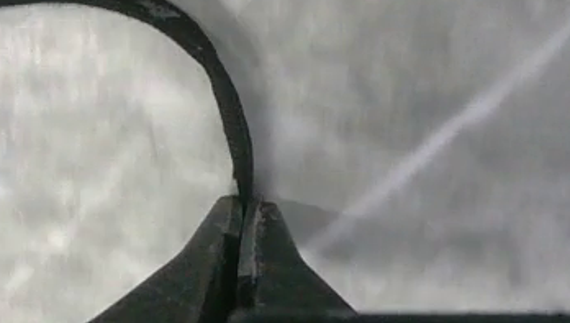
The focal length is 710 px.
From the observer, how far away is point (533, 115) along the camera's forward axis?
0.455ft

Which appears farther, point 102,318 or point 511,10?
point 511,10

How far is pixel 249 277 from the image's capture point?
102 mm

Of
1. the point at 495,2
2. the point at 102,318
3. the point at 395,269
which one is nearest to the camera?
the point at 102,318

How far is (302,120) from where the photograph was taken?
0.463 ft

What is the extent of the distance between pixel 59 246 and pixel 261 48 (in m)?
0.065

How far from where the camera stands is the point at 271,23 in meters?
0.132

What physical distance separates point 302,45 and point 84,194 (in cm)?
5.7

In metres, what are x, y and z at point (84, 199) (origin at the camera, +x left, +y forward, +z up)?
(0.043, 0.152, -0.008)

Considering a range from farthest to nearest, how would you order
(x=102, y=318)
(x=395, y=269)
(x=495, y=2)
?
(x=395, y=269) > (x=495, y=2) > (x=102, y=318)

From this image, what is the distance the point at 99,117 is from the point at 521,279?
0.318ft

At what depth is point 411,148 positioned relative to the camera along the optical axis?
143 mm

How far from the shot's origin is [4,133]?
14.5 cm

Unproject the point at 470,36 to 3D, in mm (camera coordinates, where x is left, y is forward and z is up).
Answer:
(-34, 131, 23)

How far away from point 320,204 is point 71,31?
6.1 cm

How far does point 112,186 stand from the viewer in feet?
0.492

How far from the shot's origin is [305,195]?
5.87 inches

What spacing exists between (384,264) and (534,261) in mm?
32

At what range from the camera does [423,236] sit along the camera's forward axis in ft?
0.503

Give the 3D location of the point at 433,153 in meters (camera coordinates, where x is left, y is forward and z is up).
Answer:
(-0.030, 0.143, 0.002)

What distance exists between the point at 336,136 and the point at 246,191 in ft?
0.072

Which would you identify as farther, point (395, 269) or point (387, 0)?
point (395, 269)

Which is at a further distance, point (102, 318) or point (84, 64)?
point (84, 64)
